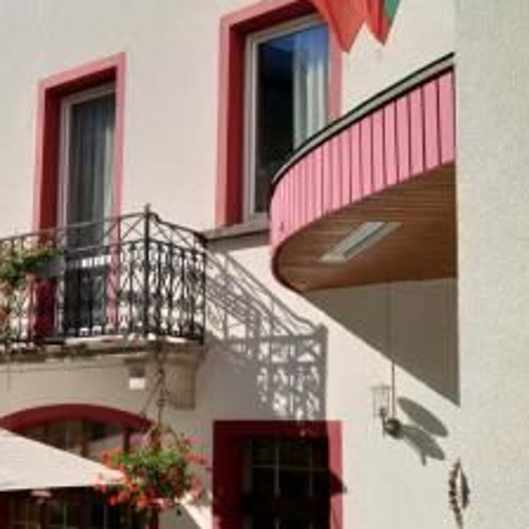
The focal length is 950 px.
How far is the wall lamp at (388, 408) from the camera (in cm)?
689.1
